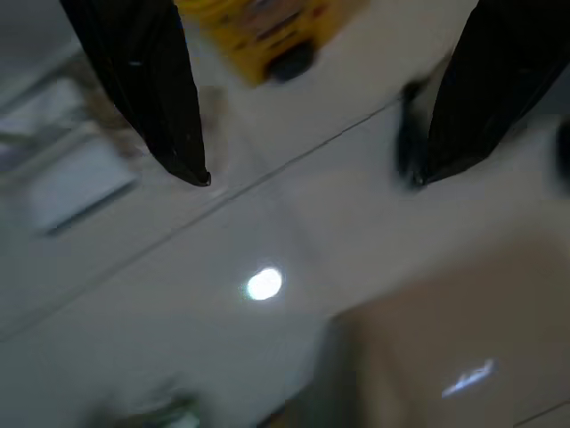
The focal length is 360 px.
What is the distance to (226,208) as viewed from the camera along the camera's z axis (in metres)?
0.713

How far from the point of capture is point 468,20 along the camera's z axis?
0.087 metres

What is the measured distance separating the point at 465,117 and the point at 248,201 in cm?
62.8

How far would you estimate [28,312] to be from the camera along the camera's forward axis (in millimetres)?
855

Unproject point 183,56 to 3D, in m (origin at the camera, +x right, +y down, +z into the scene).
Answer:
(-0.024, -0.036, 0.086)

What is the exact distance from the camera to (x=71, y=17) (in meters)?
0.061

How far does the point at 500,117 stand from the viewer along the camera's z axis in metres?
0.078

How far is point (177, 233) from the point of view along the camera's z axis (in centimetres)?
73.7

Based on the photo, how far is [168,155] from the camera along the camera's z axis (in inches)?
3.39

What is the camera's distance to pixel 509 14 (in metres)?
0.074

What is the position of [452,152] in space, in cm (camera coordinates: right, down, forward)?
(4.5, -1.5, 9.6)

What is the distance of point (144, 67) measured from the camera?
0.069 metres

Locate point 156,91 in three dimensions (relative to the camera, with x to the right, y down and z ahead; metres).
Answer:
(-0.026, -0.024, 0.073)
